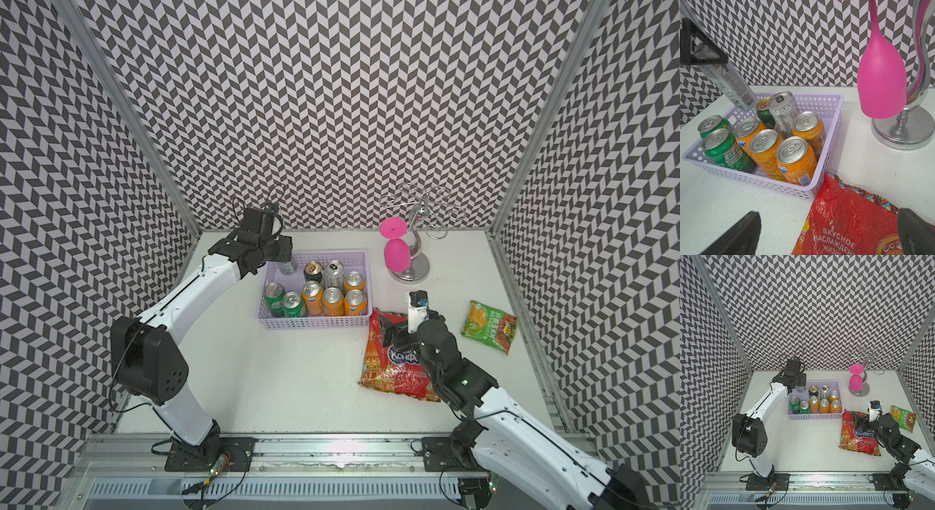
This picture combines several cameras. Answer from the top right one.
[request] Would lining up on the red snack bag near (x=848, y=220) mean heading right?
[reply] yes
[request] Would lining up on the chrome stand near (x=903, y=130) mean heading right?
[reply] yes
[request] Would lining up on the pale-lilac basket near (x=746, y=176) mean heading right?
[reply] no
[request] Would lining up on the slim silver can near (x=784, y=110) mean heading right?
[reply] no
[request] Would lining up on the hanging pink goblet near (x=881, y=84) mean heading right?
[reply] yes
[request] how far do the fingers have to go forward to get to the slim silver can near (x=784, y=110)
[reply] 21.1 cm
